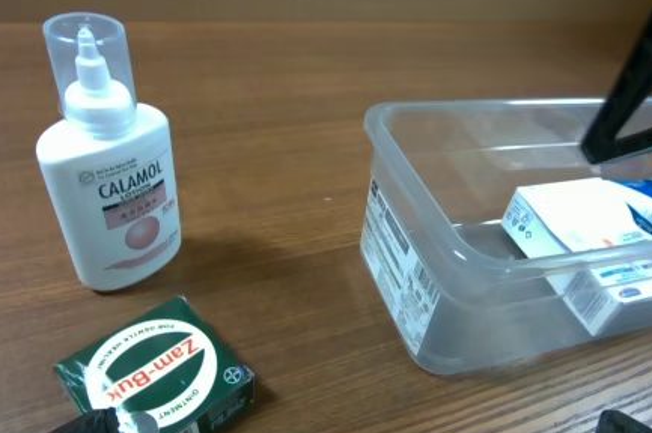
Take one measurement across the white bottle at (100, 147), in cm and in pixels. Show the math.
Physical span ≈ 5.8 cm
Edge pixels: (41, 168), (168, 125)
Span in pixels = √((168 − 41)² + (168 − 125)²) = 134 px
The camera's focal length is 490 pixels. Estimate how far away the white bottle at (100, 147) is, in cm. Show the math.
Depth = focal length × physical span ÷ span in pixels = 490 × 5.8 ÷ 134 = 21.2 cm
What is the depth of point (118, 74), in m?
0.205
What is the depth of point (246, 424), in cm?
23.2
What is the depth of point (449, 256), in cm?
20.6
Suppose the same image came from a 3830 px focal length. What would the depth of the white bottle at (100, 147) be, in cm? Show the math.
Depth = focal length × physical span ÷ span in pixels = 3830 × 5.8 ÷ 134 = 165.8 cm
